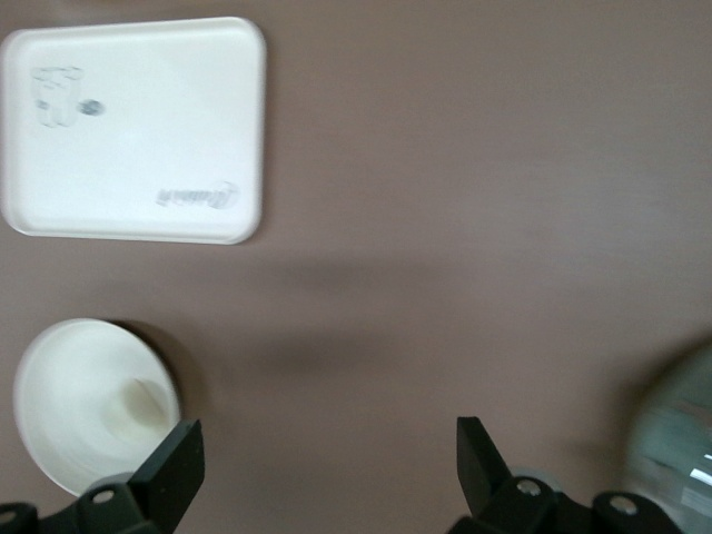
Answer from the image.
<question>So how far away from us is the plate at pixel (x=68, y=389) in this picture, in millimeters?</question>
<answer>479 millimeters</answer>
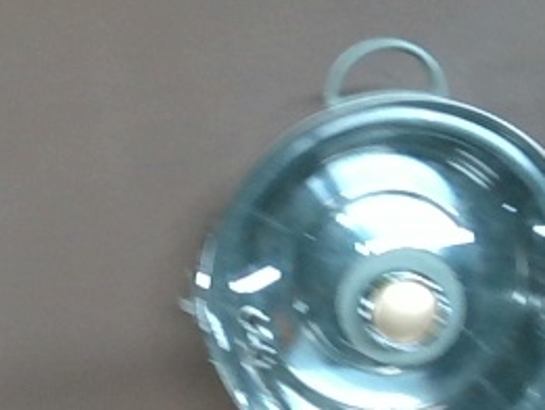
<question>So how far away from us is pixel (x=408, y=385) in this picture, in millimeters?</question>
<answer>554 millimeters</answer>
